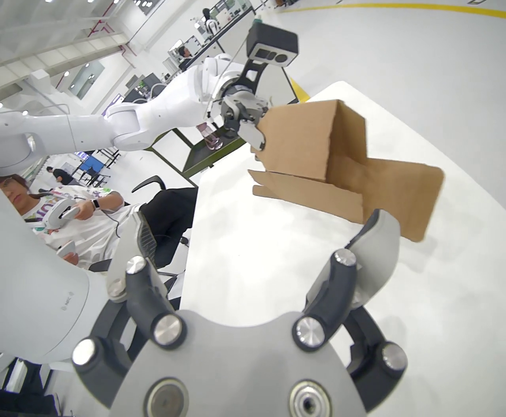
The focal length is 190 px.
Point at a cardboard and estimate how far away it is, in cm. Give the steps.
Pixel: (317, 164)
Edge pixels: (265, 138), (440, 189)
Apparent size = √((440 − 265)² + (189 − 138)²) = 182 px
True size ≈ 20.3 cm
Distance = focal length × true size ÷ apparent size = 190 × 20.3 ÷ 182 = 21.2 cm
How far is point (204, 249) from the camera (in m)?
0.51
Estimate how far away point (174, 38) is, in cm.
463.6
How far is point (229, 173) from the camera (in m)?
0.64
